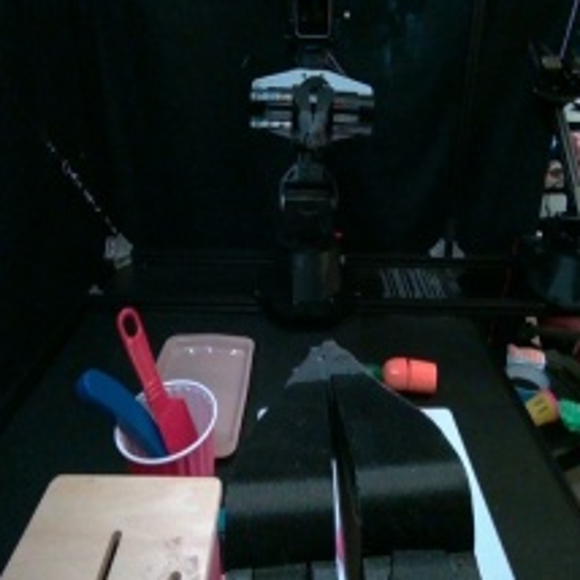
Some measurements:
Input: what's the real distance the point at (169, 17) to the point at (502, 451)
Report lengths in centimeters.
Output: 75.8cm
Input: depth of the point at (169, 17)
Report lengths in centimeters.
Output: 77.9cm
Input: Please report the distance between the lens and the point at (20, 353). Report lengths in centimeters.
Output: 62.7cm
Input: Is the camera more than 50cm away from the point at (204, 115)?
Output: yes
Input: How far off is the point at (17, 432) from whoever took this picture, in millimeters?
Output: 547mm
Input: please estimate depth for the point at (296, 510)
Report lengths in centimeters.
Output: 7.1cm
